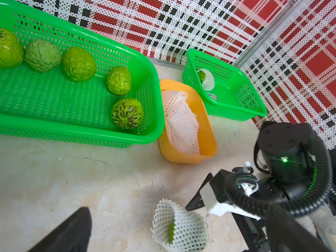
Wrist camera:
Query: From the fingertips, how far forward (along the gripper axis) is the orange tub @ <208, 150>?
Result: About 35.2 cm.
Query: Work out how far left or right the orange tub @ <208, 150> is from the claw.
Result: Right by 8.5 cm.
